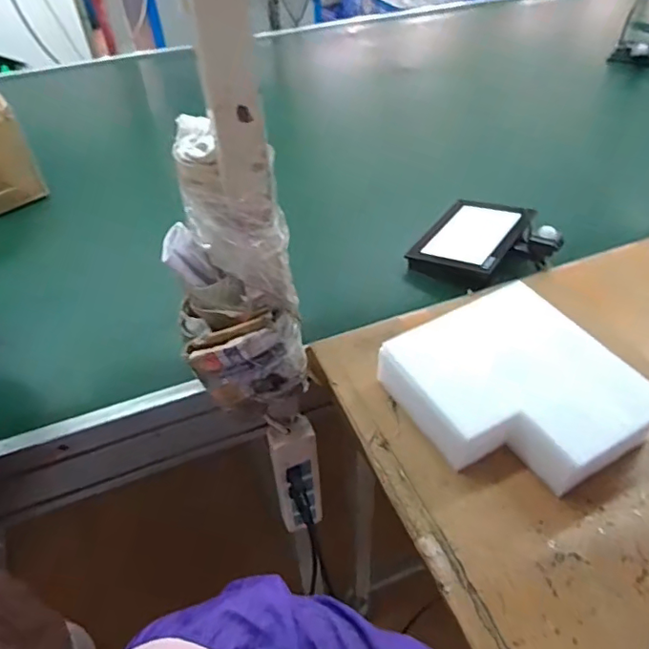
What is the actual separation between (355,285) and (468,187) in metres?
0.681

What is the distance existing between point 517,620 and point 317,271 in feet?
7.348

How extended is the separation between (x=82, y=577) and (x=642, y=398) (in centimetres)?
111.4

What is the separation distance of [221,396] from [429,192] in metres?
1.875

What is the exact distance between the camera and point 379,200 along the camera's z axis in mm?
2395

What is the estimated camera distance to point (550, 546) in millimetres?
475

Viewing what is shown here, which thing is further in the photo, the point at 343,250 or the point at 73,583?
the point at 343,250

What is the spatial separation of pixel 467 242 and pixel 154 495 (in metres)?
0.840

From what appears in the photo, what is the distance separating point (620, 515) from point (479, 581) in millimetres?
152

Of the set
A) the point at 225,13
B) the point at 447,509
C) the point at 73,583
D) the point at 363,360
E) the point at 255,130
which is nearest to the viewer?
the point at 225,13

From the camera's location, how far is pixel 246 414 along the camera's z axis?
0.664 m

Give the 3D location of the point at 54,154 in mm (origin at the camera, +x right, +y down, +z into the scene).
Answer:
(-1014, -641, 2034)

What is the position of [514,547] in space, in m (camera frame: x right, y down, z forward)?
(0.168, 0.197, 0.477)

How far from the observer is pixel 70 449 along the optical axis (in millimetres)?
630

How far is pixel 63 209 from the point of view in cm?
213.8

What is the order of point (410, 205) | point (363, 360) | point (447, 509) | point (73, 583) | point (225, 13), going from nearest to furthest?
point (225, 13) < point (447, 509) < point (363, 360) < point (73, 583) < point (410, 205)

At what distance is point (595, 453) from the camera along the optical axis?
0.475 meters

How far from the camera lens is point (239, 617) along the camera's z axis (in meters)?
0.313

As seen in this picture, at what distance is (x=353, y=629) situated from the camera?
35.0cm

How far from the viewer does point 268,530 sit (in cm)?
115.0

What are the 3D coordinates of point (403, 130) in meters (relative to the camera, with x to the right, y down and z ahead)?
(0.327, -0.806, 2.244)

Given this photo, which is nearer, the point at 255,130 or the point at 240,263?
the point at 255,130

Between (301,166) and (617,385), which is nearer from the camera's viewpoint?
(617,385)
